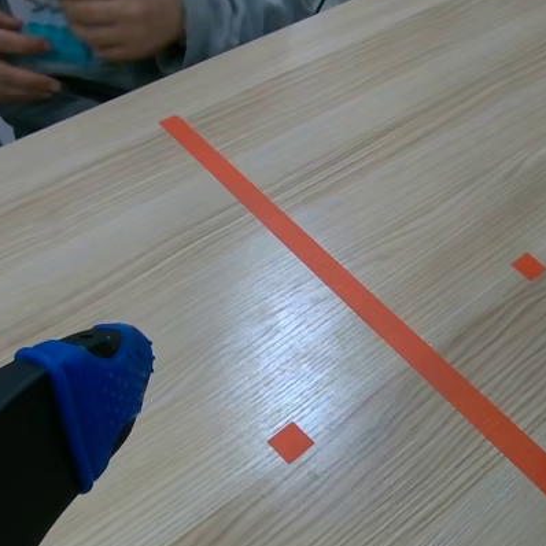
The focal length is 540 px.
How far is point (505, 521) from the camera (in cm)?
28.8
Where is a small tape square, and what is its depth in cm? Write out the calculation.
Location: (291, 443)
Edge pixels: (279, 454), (302, 431)
Size in the image = √((302 − 279)² + (454 − 431)²) = 33 px
True size ≈ 1.9 cm
Distance = focal length × true size ÷ size in the image = 540 × 1.9 ÷ 33 = 31.1 cm
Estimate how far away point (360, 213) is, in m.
0.425
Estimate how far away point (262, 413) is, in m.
0.329
